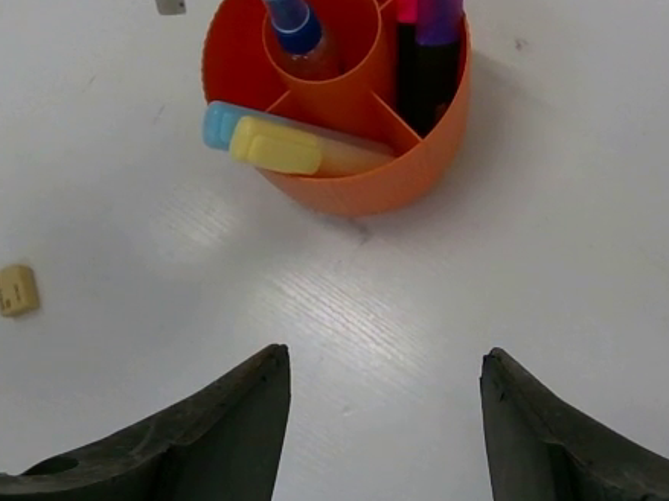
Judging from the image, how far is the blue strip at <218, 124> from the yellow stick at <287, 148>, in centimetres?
4 centimetres
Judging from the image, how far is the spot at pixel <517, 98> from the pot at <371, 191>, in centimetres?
14 centimetres
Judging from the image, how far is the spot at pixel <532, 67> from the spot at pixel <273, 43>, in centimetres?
19 centimetres
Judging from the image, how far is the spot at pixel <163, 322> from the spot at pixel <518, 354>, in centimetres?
24 centimetres
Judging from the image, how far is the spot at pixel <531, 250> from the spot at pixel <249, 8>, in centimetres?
22 centimetres
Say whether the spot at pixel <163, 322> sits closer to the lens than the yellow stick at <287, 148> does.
no
